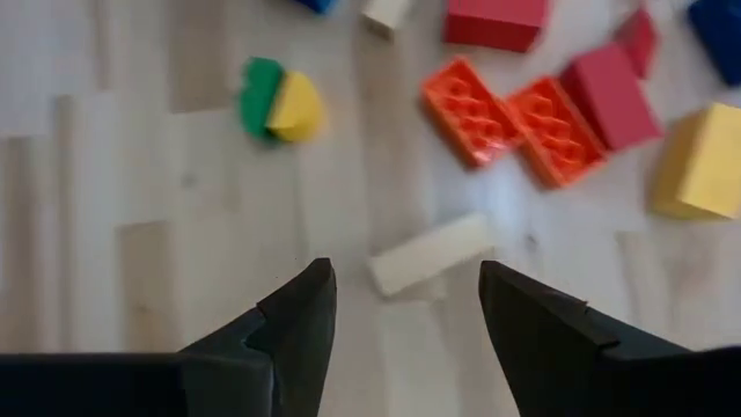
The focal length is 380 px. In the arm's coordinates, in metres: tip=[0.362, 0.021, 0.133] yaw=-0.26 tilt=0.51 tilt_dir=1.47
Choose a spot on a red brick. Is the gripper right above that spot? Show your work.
Red brick: at (608, 80)
Going straight down, the gripper lands at: (412, 272)
Gap right in the image ≈ 0.114 m
Gap up in the image ≈ 0.111 m
Image right, in the arm's axes = (cos(yaw), sin(yaw)) = (cos(-0.26), sin(-0.26)) = (0.966, -0.257)
Image up, in the arm's axes = (-sin(yaw), cos(yaw)) = (0.257, 0.966)
Move = gap right · image right + gap up · image up = 0.114 · (0.966, -0.257) + 0.111 · (0.257, 0.966) = (0.139, 0.078) m
New position = tip + move = (0.362, 0.021) + (0.139, 0.078) = (0.501, 0.099) m
Length of the move = √(0.139² + 0.078²) = 0.159 m
Lined up (within 0.02 m)? 0.159 ≥ 0.02, so no
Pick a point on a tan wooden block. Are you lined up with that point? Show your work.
Tan wooden block: at (431, 255)
Going straight down, the gripper lands at: (412, 272)
Gap right in the image ≈ 0.012 m
Gap up in the image ≈ 0.010 m
Image right, in the arm's axes = (cos(yaw), sin(yaw)) = (cos(-0.26), sin(-0.26)) = (0.966, -0.257)
Image up, in the arm's axes = (-sin(yaw), cos(yaw)) = (0.257, 0.966)
Move = gap right · image right + gap up · image up = 0.012 · (0.966, -0.257) + 0.010 · (0.257, 0.966) = (0.014, 0.007) m
New position = tip + move = (0.362, 0.021) + (0.014, 0.007) = (0.376, 0.028) m
Length of the move = √(0.014² + 0.007²) = 0.016 m
Lined up (within 0.02 m)? 0.016 < 0.02, so yes
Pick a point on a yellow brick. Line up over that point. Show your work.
Yellow brick: at (698, 161)
Going straight down, the gripper lands at: (412, 272)
Gap right in the image ≈ 0.160 m
Gap up in the image ≈ 0.062 m
Image right, in the arm's axes = (cos(yaw), sin(yaw)) = (cos(-0.26), sin(-0.26)) = (0.966, -0.257)
Image up, in the arm's axes = (-sin(yaw), cos(yaw)) = (0.257, 0.966)
Move = gap right · image right + gap up · image up = 0.160 · (0.966, -0.257) + 0.062 · (0.257, 0.966) = (0.170, 0.019) m
New position = tip + move = (0.362, 0.021) + (0.170, 0.019) = (0.532, 0.040) m
Length of the move = √(0.170² + 0.019²) = 0.171 m
Lined up before moving (within 0.02 m)? 0.171 ≥ 0.02, so no
